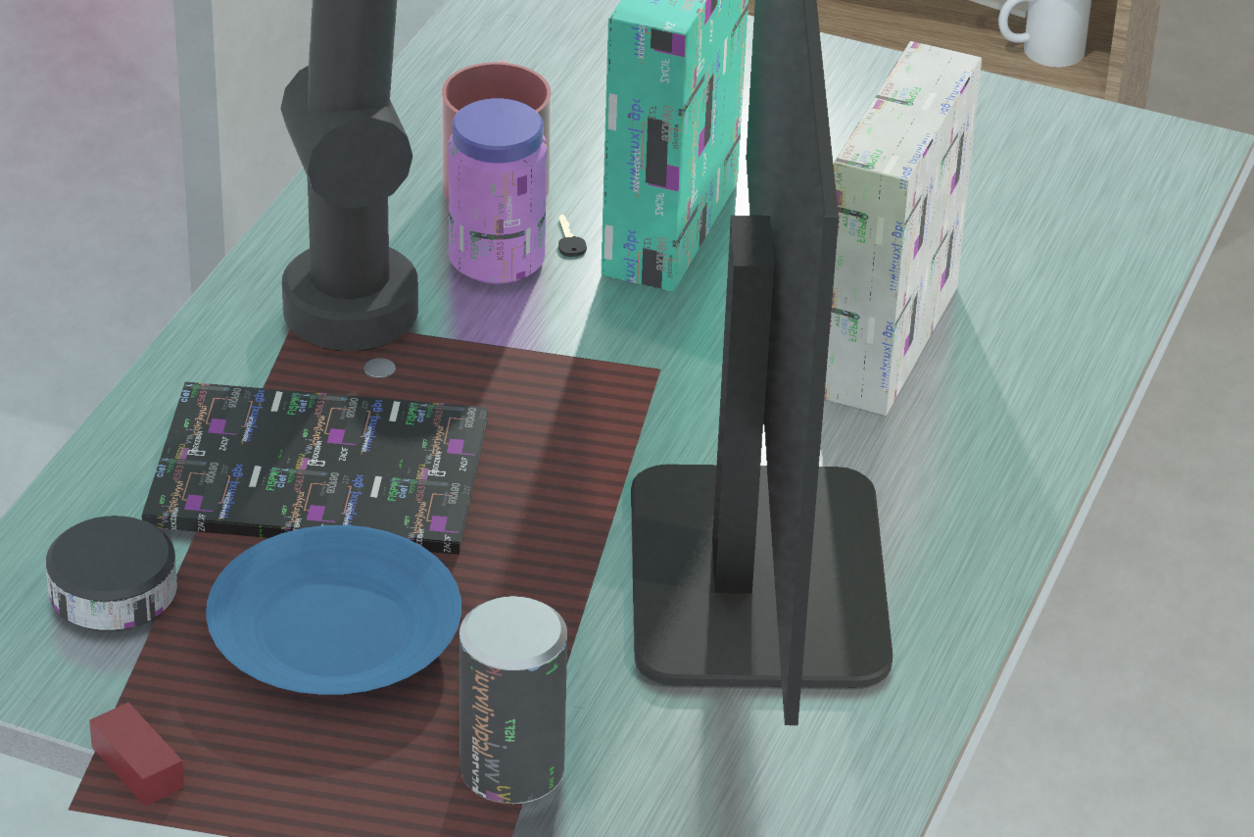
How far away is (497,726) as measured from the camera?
215.4 cm

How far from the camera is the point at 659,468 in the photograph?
244.8cm

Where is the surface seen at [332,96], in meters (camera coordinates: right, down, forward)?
(-0.205, -0.224, 2.444)

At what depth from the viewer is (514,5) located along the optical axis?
2.938m

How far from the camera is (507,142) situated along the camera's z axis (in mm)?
2555

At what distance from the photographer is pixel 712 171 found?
8.713 ft

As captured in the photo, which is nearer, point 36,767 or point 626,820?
point 626,820

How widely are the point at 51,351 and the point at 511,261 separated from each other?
1555mm

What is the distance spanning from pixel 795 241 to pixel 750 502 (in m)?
0.319

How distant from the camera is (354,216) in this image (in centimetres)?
250.5

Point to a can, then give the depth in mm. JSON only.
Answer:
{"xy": [111, 573], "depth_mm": 2306}

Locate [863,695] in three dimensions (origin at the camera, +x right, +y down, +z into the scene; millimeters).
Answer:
(154, 180, 2287)

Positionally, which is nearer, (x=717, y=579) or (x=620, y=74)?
(x=717, y=579)

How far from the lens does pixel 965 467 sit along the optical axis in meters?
2.474

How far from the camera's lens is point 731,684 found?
2287mm

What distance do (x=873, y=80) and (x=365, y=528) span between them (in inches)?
28.07

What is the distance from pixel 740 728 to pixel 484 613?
207mm

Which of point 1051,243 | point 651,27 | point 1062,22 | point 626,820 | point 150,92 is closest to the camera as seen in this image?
point 626,820
